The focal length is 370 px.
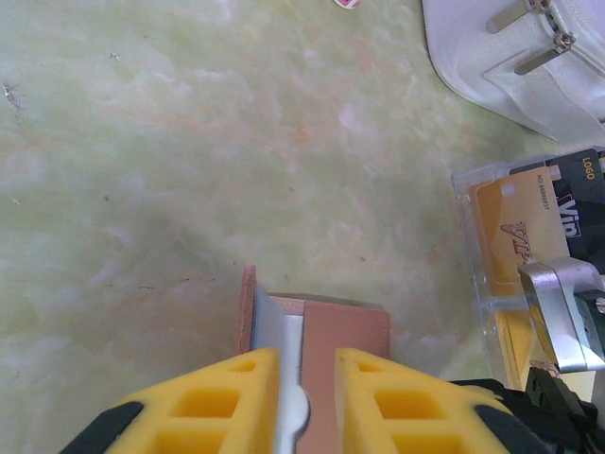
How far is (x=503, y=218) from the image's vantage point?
27.0 cm

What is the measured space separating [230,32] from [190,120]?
0.203ft

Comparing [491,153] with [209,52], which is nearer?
[209,52]

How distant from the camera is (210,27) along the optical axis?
19.7 cm

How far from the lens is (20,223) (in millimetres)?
136

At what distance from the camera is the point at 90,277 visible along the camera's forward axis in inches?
5.68

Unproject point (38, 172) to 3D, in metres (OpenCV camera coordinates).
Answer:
(-0.102, -0.021, 0.142)

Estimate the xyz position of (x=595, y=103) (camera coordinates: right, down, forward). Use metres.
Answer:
(0.239, -0.101, 0.301)

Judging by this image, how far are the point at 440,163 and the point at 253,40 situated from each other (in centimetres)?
16.0

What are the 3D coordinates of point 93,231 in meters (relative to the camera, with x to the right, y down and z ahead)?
(-0.084, 0.002, 0.148)

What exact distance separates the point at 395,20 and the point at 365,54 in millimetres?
57

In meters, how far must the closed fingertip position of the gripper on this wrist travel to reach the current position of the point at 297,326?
0.09

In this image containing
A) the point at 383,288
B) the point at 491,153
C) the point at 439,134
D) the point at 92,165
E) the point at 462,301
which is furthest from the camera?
the point at 491,153

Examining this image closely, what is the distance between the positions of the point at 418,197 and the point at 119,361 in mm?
205

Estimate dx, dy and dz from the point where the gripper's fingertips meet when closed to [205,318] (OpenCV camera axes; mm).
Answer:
(-44, 11, 69)

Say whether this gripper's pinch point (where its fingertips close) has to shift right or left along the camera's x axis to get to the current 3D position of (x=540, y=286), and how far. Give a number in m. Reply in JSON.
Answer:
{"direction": "right", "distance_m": 0.096}

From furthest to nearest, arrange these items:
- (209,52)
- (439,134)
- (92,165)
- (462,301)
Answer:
(439,134) > (462,301) > (209,52) > (92,165)

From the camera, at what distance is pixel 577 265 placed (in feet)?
0.49

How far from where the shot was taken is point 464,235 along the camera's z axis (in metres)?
0.28

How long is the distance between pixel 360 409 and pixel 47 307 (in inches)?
4.96

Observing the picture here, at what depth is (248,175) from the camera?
19.1cm

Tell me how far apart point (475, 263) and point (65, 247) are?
0.26 meters

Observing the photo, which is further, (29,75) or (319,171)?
(319,171)

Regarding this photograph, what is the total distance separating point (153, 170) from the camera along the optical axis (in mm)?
166

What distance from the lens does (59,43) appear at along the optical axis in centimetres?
15.6

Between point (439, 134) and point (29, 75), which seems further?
point (439, 134)

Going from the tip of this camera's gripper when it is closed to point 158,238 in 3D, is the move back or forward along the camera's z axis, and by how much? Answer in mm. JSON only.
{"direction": "forward", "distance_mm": 66}
